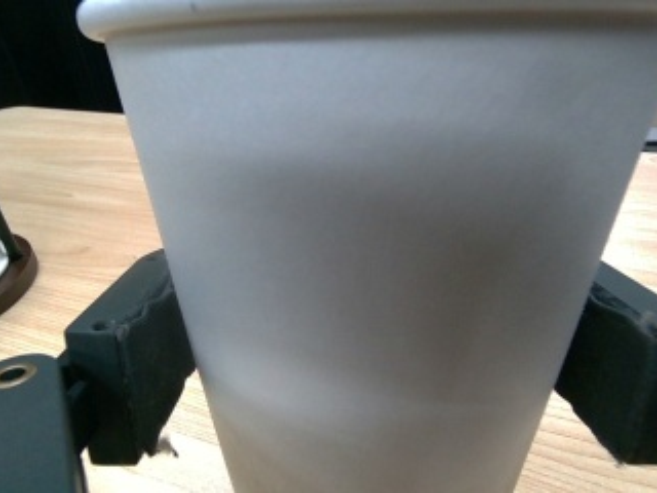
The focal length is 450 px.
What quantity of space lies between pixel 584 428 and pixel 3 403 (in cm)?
18.5

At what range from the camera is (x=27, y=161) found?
0.431 m

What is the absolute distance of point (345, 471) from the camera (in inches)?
2.57

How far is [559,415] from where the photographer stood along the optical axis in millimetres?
173

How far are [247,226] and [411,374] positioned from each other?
0.090ft

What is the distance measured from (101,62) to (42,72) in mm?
168

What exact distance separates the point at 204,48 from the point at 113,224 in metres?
0.310

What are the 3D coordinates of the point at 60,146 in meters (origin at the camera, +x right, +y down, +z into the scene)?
(-0.278, -0.103, 0.458)

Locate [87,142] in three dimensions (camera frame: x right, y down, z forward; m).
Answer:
(-0.253, -0.109, 0.463)

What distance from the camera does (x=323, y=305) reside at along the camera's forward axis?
2.04 inches

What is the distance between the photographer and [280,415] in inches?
2.53

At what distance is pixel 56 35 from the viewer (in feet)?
4.219

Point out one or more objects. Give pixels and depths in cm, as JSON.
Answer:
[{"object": "cup", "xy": [384, 206], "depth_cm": 4.5}]

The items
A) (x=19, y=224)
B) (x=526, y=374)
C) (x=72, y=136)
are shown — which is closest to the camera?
(x=526, y=374)

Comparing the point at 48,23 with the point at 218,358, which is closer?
the point at 218,358

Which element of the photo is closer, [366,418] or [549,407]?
[366,418]

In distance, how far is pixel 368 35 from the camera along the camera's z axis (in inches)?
1.45

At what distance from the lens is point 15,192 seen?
1.223 feet
